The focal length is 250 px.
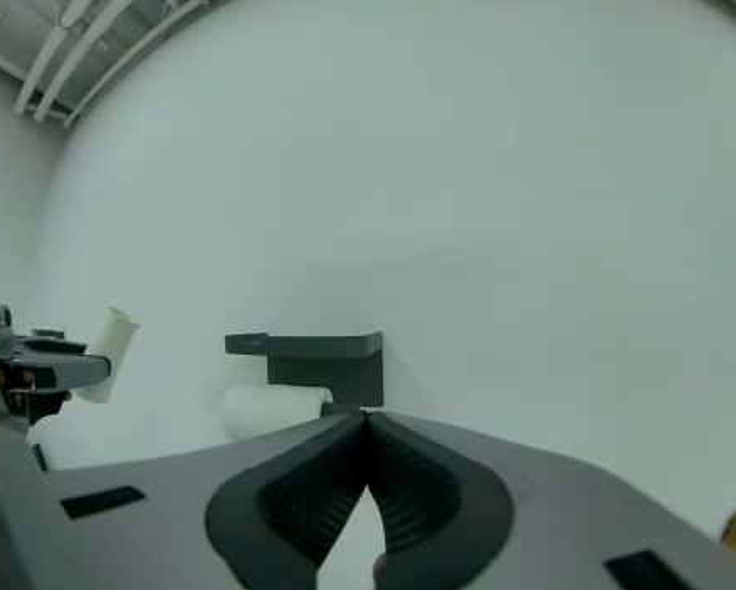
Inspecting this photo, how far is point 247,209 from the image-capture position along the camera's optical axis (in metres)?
0.391

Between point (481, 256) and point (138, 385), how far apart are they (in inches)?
27.66

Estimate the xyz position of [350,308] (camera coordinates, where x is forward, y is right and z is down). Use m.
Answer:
(0.331, -0.023, 0.018)

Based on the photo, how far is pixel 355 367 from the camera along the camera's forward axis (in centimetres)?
31.5

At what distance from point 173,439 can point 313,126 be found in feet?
2.122

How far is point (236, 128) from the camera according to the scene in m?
0.431

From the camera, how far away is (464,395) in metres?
0.288

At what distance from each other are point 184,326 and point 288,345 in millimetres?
294

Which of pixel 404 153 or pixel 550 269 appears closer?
pixel 550 269

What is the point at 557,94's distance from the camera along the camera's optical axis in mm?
293

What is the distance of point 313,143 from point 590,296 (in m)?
0.466

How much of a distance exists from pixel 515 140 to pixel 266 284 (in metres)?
0.427

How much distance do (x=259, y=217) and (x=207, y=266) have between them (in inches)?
5.19

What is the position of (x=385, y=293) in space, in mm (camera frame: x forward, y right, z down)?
(322, 23, -2)

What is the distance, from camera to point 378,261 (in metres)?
0.328

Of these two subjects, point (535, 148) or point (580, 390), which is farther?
point (535, 148)

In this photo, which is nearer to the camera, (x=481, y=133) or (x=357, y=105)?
(x=481, y=133)

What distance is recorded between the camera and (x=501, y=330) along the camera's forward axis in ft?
0.937

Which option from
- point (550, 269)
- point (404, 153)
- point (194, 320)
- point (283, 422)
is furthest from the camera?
point (194, 320)

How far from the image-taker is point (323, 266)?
0.346 metres

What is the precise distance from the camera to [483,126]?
1.035 ft

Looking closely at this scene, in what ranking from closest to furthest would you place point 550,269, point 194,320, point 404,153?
point 550,269, point 404,153, point 194,320

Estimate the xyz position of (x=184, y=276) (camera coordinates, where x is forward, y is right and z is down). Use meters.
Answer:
(0.414, -0.346, -0.032)
